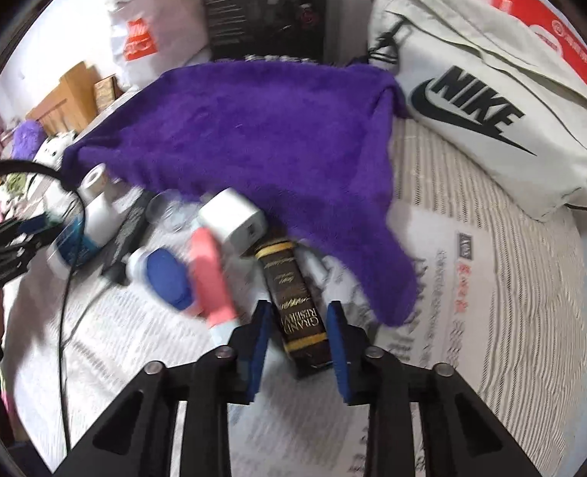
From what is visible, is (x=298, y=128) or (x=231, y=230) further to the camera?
(x=298, y=128)

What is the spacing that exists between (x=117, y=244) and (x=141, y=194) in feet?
0.152

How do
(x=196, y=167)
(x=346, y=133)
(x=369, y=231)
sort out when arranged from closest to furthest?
(x=369, y=231), (x=196, y=167), (x=346, y=133)

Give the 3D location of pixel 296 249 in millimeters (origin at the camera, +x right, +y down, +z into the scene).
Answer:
(2, 7, 144)

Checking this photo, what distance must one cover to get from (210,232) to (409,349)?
0.443 ft

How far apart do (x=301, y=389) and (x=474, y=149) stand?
260 millimetres

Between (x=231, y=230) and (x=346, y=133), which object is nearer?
(x=231, y=230)

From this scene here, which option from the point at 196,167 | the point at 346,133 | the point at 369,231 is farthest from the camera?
the point at 346,133

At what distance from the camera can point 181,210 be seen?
164mm

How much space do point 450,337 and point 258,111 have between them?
0.852 feet

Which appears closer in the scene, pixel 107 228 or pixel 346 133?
pixel 107 228

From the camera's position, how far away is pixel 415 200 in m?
0.163

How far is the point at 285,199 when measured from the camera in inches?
4.93

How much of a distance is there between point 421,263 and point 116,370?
20.8 cm

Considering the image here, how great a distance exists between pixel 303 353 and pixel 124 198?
202 mm

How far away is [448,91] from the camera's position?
15.7 cm

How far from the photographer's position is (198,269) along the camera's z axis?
127 mm

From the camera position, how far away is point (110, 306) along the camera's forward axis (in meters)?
0.123

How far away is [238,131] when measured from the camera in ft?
0.669

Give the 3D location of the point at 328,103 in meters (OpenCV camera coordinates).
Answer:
(0.037, -0.148, 0.225)

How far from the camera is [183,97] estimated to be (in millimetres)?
262

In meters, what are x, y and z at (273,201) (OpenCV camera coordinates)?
(-0.011, -0.021, 0.129)

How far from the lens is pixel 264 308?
0.339 ft
